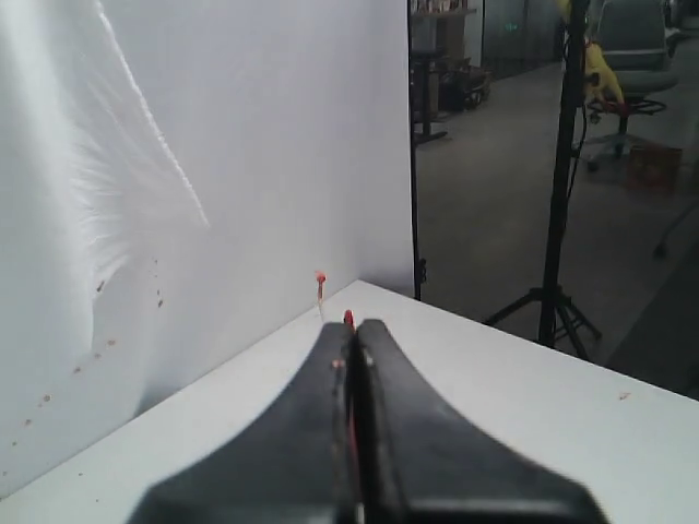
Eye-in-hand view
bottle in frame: No.
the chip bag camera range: Not in this picture.
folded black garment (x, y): Not in this picture.
